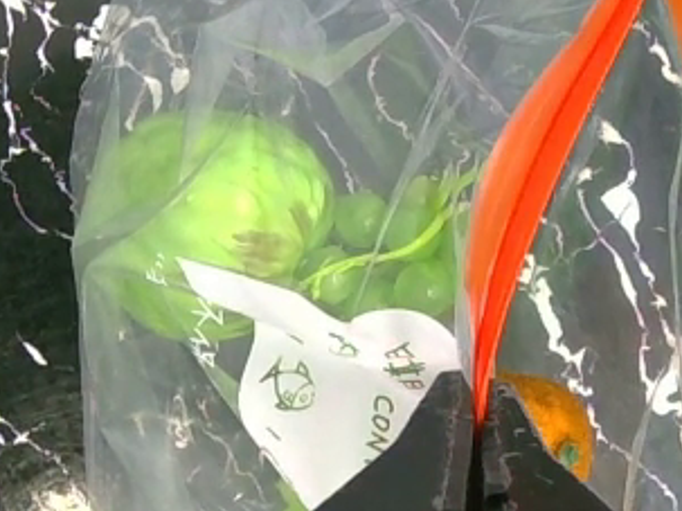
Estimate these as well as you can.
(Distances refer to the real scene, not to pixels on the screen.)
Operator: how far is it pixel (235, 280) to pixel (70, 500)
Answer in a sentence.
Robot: The straight-line distance between pixel (235, 280) and pixel (70, 500) is 9.3 cm.
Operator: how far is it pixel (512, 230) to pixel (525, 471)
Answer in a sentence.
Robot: The straight-line distance between pixel (512, 230) and pixel (525, 471) is 4.1 cm.
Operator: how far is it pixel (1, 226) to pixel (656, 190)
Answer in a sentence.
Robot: The straight-line distance between pixel (1, 226) and pixel (656, 190) is 24.1 cm.
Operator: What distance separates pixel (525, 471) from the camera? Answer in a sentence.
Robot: In camera coordinates, pixel (525, 471) has a depth of 9.9 cm.
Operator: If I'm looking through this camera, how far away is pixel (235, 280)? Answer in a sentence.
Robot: The range from the camera to pixel (235, 280) is 32.6 cm.
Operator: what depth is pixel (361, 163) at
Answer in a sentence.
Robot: The range from the camera to pixel (361, 163) is 34.3 cm.
